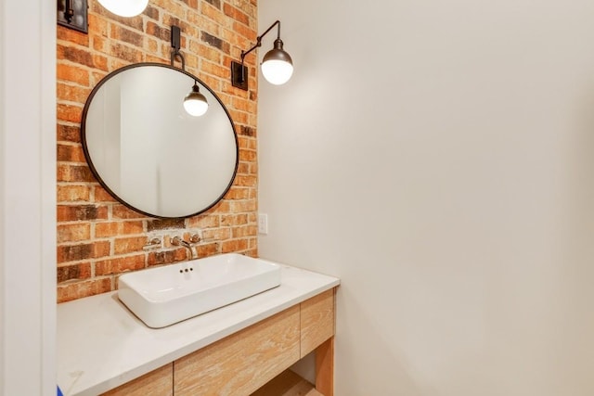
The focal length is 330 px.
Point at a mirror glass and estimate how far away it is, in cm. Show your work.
Pixel: (159, 141)
Opposite edges: (97, 85), (220, 198)
Size in pixels = sqrt((220 - 97)^2 + (198 - 85)^2) = 167 px
Actual size ≈ 64.1 cm
Distance = focal length * actual size / size in pixels = 330 * 64.1 / 167 = 126.7 cm
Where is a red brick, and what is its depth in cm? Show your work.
Pixel: (83, 289)
Opposite edges: (58, 295), (110, 283)
Size in pixels = sqrt((110 - 58)^2 + (295 - 283)^2) = 53 px
Actual size ≈ 18.3 cm
Distance = focal length * actual size / size in pixels = 330 * 18.3 / 53 = 113.9 cm
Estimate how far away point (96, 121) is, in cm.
110.9
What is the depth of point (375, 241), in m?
1.179
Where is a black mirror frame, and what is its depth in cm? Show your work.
Pixel: (99, 177)
Opposite edges: (88, 97), (229, 188)
Size in pixels = sqrt((229 - 88)^2 + (188 - 97)^2) = 168 px
Actual size ≈ 56.5 cm
Distance = focal length * actual size / size in pixels = 330 * 56.5 / 168 = 111.0 cm
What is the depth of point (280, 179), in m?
1.503
